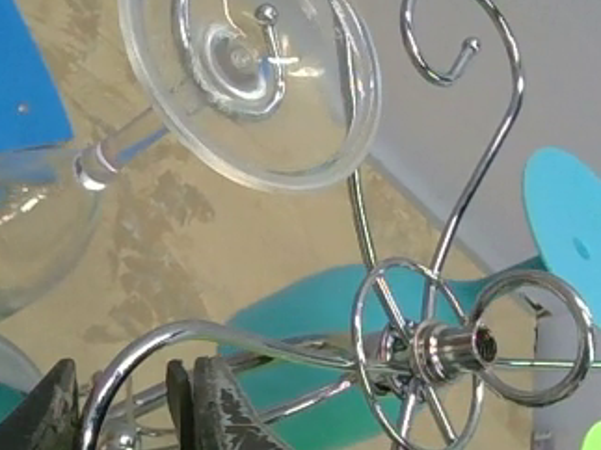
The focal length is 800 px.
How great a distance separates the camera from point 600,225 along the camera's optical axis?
0.308 meters

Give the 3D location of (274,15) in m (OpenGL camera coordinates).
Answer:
(-0.007, 0.047, -0.183)

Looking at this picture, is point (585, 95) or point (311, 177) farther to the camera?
point (585, 95)

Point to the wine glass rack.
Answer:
(423, 343)

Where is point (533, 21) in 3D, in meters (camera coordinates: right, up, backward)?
(0.196, 0.175, -0.724)

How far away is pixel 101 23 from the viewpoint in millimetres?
617

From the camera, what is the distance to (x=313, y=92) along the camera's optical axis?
188 millimetres

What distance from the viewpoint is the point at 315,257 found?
2.411 ft

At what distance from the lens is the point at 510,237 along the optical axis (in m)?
0.965

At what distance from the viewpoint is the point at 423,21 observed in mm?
738

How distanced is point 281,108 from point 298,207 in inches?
22.07

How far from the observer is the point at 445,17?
730mm

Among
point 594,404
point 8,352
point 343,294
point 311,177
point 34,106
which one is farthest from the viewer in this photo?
point 594,404

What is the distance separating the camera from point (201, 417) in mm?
111

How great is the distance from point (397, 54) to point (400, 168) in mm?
154

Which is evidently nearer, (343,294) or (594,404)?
(343,294)

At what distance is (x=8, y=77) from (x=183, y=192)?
171 mm
